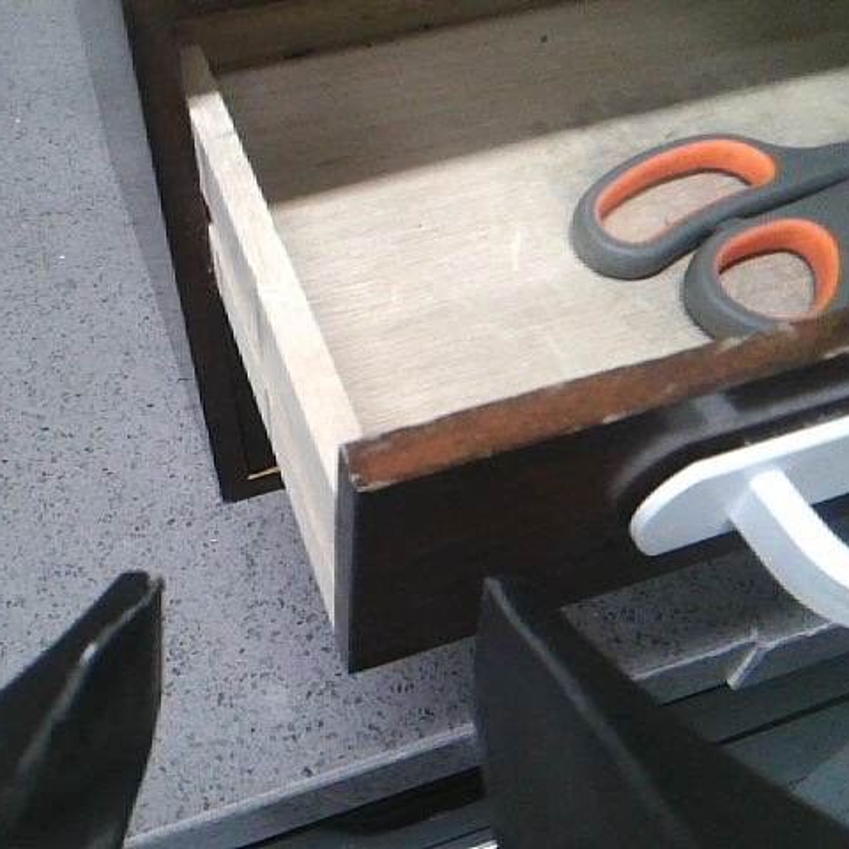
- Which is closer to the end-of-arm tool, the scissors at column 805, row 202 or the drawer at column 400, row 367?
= drawer
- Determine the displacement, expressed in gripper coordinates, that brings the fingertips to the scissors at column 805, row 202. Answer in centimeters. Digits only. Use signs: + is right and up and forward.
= (15.0, 3.1, 17.1)
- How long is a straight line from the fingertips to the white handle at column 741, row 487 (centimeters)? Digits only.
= 9.2
